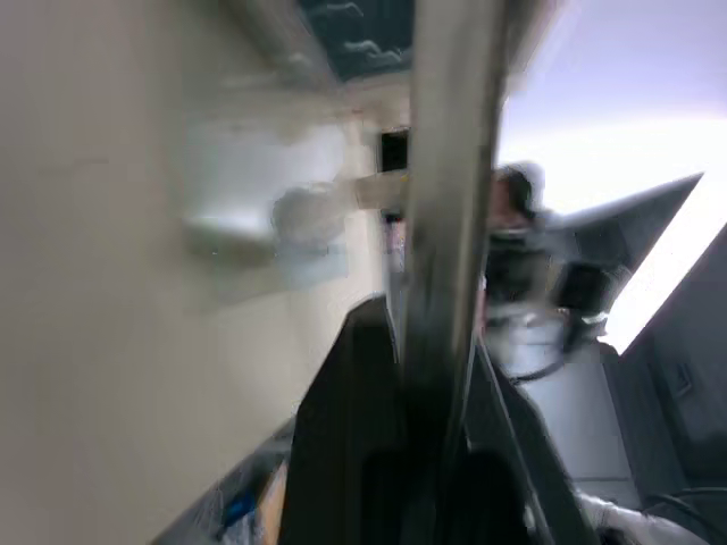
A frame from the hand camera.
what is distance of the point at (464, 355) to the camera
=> 2.3 inches
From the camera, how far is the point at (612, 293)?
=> 13.3 inches
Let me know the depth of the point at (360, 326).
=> 2.9 inches
